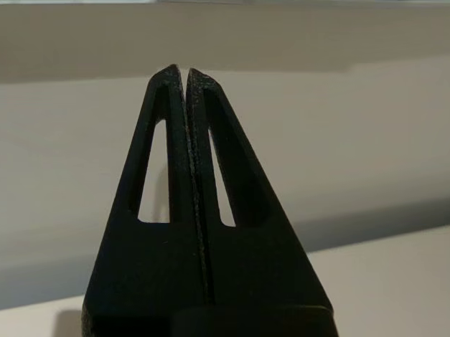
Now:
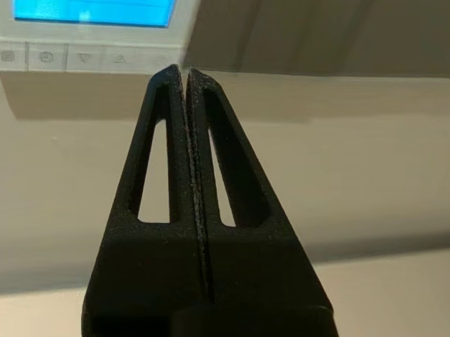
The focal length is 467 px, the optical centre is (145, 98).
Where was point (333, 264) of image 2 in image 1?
[362, 246]
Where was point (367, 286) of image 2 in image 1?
[405, 272]
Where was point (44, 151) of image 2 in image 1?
out of view
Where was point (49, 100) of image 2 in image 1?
out of view
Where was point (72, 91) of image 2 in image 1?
out of view
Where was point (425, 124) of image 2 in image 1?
out of view
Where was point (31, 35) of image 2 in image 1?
out of view
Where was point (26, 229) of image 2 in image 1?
out of view
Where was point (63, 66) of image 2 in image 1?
out of view
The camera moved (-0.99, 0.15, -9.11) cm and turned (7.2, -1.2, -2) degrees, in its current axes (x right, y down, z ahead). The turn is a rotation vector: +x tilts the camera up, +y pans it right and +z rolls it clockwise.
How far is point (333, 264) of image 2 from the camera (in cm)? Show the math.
Same point in image 1: (362, 246)
Lens distortion: small
Corrected for the turn = (362, 246) rotated by (-7.2, 1.2, 2) degrees = (379, 324)
Disparity in y = 324 - 264 = 60 px
Pixels from centre = 324 - 98 = 226 px
Depth = (focal length · move down - pixels from centre · move ahead) / disparity = (467 · 0.15 - 226 · (-9.11)) / 60 = (70.05 - (-2058.86)) / 60 = 2128.91 / 60 = 35.5 cm
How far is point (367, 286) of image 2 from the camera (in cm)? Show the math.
Same point in image 1: (405, 272)
Lens distortion: small
Corrected for the turn = (405, 272) rotated by (-7.2, 1.2, 2) degrees = (426, 355)
Disparity in y = 355 - 286 = 69 px
Pixels from centre = 355 - 98 = 257 px
Depth = (focal length · move down - pixels from centre · move ahead) / disparity = (467 · 0.15 - 257 · (-9.11)) / 69 = (70.05 - (-2341.27)) / 69 = 2411.32 / 69 = 34.9 cm
